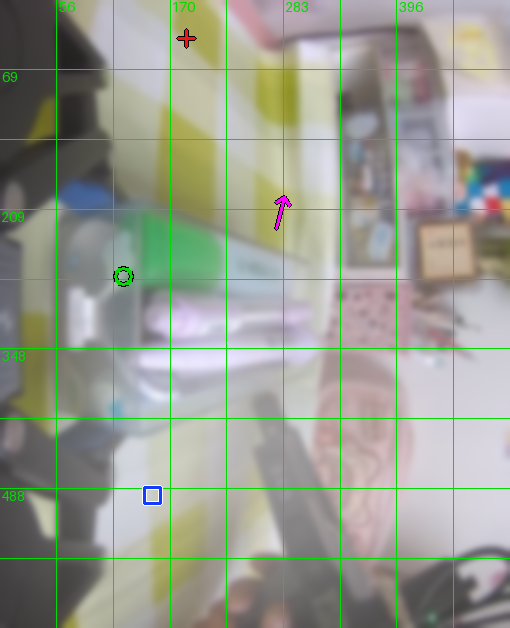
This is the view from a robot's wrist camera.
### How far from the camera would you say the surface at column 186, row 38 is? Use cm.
19.4 cm

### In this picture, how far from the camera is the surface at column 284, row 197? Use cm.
31.7 cm

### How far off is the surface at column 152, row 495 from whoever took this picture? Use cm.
17.6 cm

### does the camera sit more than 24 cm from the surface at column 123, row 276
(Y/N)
N

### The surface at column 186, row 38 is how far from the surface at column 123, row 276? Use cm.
17.9 cm

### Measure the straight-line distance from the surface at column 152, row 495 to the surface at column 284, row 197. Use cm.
24.6 cm

